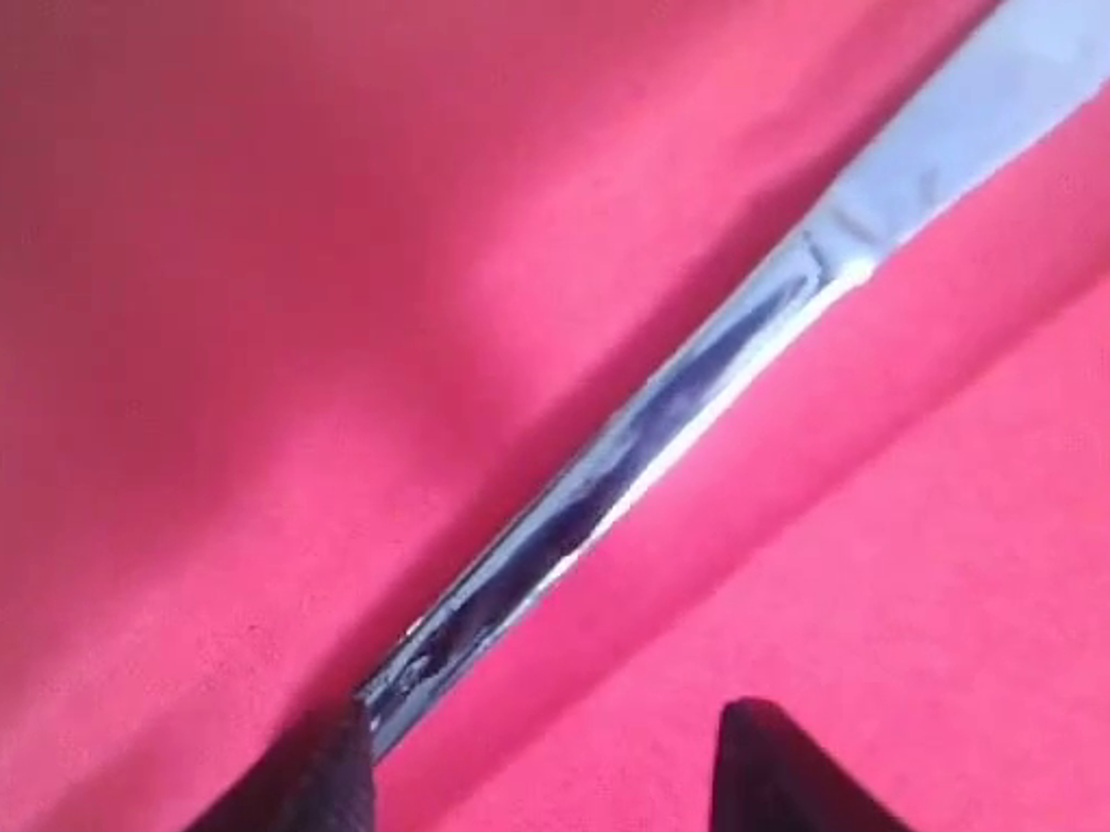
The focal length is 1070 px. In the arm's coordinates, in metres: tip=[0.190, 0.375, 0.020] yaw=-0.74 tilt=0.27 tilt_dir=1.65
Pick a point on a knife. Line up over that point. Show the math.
Knife: at (674, 416)
Where the gripper would land: (587, 688)
Error right in the picture: about 0.010 m
Error up in the picture: about 0.038 m
Picture right, in the arm's axes = (cos(yaw), sin(yaw)) = (cos(-0.74), sin(-0.74)) = (0.738, -0.674)
Picture up, in the arm's axes = (-sin(yaw), cos(yaw)) = (0.674, 0.738)
Move = error right * picture right + error up * picture up = 0.010 * (0.738, -0.674) + 0.038 * (0.674, 0.738) = (0.033, 0.021) m
New position = tip + move = (0.190, 0.375) + (0.033, 0.021) = (0.223, 0.396) m
Length of the move = sqrt(0.033^2 + 0.021^2) = 0.039 m
Lined up before moving (within 0.02 m)? 0.039 >= 0.02, so no
